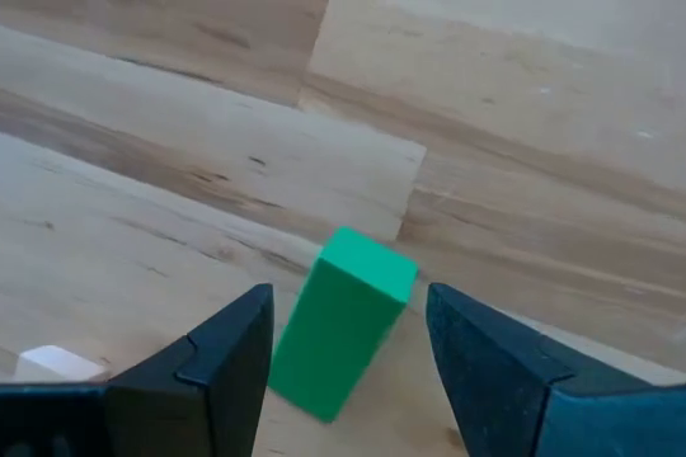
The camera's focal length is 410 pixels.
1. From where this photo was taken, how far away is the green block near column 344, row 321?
It's 13.0 cm away.
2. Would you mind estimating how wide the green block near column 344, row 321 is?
Maybe 3.1 cm.
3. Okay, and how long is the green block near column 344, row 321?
Probably 6.5 cm.
